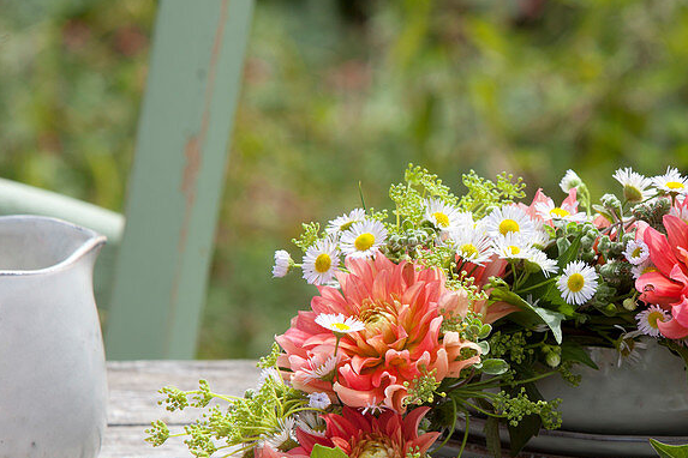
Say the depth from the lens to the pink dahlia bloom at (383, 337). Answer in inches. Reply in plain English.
Roughly 30.0 inches from the viewpoint.

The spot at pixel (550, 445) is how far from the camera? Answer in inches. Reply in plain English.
About 32.1 inches.

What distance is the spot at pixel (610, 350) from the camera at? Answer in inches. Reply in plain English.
About 31.7 inches from the camera.

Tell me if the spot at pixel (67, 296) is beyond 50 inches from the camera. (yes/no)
no

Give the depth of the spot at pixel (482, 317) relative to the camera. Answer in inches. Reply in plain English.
Approximately 30.6 inches.

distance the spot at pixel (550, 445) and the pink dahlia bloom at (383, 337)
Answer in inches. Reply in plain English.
Around 3.7 inches, point to point.

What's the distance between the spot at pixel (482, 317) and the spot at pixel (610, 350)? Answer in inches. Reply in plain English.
About 2.3 inches, straight-line.

